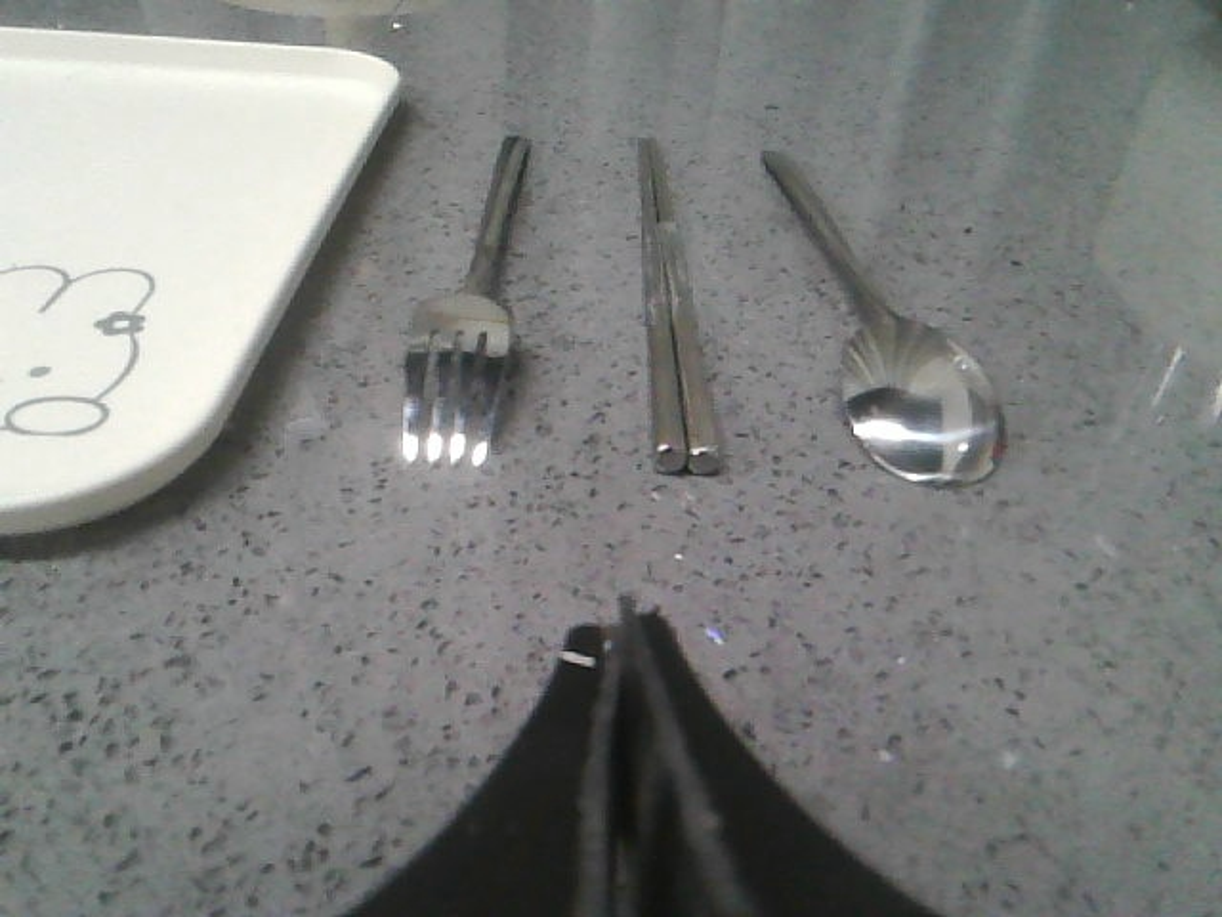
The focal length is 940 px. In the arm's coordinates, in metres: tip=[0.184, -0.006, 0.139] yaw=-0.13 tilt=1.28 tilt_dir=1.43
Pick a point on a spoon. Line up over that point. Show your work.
Spoon: pixel (898, 365)
Where the gripper would land: (624, 845)
Gap right in the picture ≈ 0.071 m
Gap up in the picture ≈ 0.122 m
Picture right, in the arm's axes = (cos(yaw), sin(yaw)) = (cos(-0.13), sin(-0.13)) = (0.992, -0.130)
Picture up, in the arm's axes = (-sin(yaw), cos(yaw)) = (0.130, 0.992)
Move = gap right × picture right + gap up × picture up = 0.071 × (0.992, -0.130) + 0.122 × (0.130, 0.992) = (0.086, 0.112) m
Target = tip + move = (0.184, -0.006) + (0.086, 0.112) = (0.270, 0.106) m
Length of the move = √(0.086² + 0.112²) = 0.141 m
Already lined up (within 0.02 m)? 0.141 ≥ 0.02, so no
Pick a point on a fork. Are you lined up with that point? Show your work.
Fork: pixel (463, 344)
Where the gripper would land: (624, 845)
Gap right in the picture ≈ -0.035 m
Gap up in the picture ≈ 0.112 m
Picture right, in the arm's axes = (cos(yaw), sin(yaw)) = (cos(-0.13), sin(-0.13)) = (0.992, -0.130)
Picture up, in the arm's axes = (-sin(yaw), cos(yaw)) = (0.130, 0.992)
Move = gap right × picture right + gap up × picture up = -0.035 × (0.992, -0.130) + 0.112 × (0.130, 0.992) = (-0.020, 0.116) m
Target = tip + move = (0.184, -0.006) + (-0.020, 0.116) = (0.164, 0.110) m
Length of the move = √((-0.020)² + 0.116²) = 0.118 m
Lined up (within 0.02 m)? 0.118 ≥ 0.02, so no
